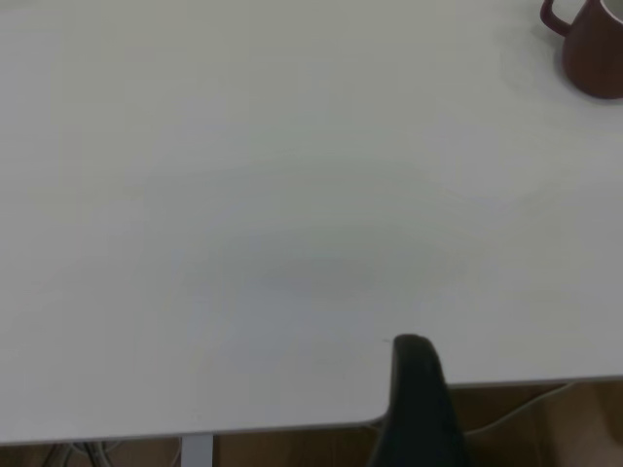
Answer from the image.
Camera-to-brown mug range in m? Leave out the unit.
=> 0.541
